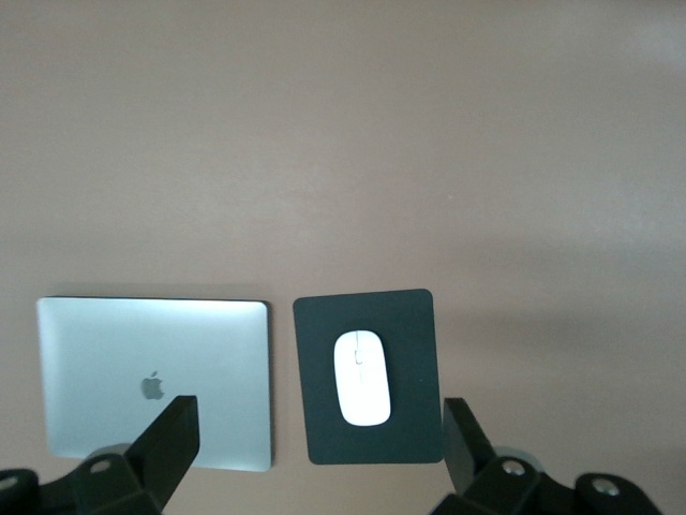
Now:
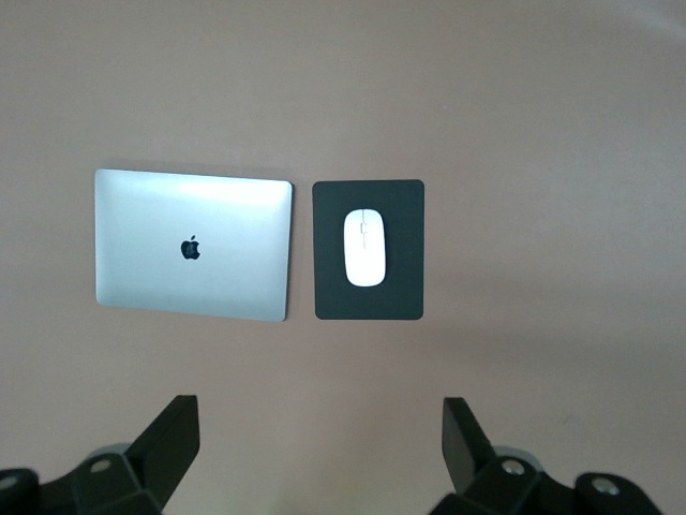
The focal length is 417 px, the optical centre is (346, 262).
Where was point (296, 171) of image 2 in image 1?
[272, 286]
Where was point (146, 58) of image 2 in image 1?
[88, 166]
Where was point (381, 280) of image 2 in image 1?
[386, 417]
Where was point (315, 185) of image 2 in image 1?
[296, 302]
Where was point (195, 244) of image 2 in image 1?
[157, 381]
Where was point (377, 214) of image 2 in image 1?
[375, 336]
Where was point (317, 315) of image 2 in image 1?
[312, 461]
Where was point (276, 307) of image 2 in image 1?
[258, 454]
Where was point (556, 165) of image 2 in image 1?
[602, 260]
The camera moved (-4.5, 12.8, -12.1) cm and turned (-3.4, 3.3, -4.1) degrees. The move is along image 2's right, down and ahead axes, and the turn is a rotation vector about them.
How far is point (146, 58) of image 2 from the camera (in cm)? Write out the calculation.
Same point in image 1: (88, 166)
Lens distortion: small
Corrected for the turn = (88, 166) rotated by (3.4, -3.3, 4.1) degrees = (58, 115)
Parallax in x = 58 - 146 = -88 px
Pixels from centre = 58 - 346 = -288 px
Depth = (focal length · move right - pixels from centre · move ahead) / parallax = (417 · (-4.5) - (-288) · (-12.1)) / (-88) = (-1876.5 - 3484.8) / (-88) = -5361.3 / (-88) = 60.9 cm
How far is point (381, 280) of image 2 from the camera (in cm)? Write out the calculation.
Same point in image 1: (386, 417)
Lens distortion: small
Corrected for the turn = (386, 417) rotated by (3.4, -3.3, 4.1) degrees = (351, 391)
Parallax in y = 391 - 280 = 111 px
Pixels from centre = 391 - 262 = 129 px
Depth = (focal length · move down - pixels from centre · move ahead) / parallax = (417 · 12.8 - 129 · (-12.1)) / 111 = (5337.6 - (-1560.9)) / 111 = 6898.5 / 111 = 62.1 cm
